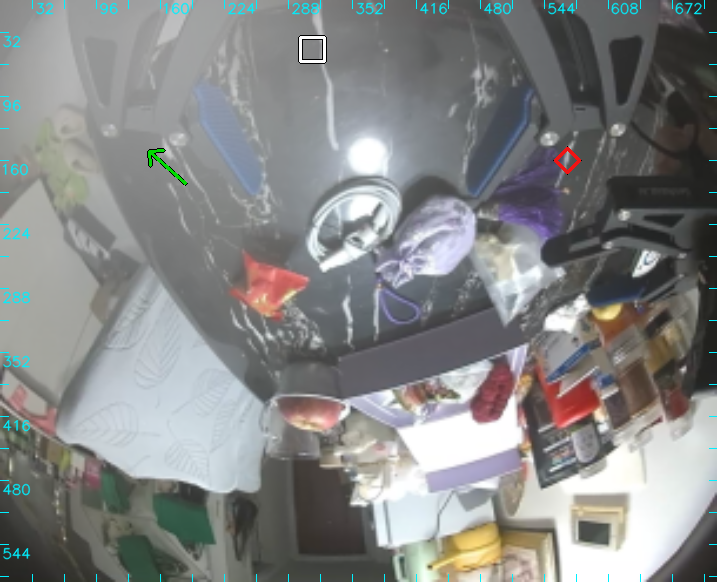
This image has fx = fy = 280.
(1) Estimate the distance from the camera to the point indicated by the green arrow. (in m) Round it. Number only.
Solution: 0.13
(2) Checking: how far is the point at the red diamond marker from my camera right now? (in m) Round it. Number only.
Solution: 0.16
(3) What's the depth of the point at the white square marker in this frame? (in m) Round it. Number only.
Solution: 0.11
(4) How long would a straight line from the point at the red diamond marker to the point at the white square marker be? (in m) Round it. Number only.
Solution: 0.20
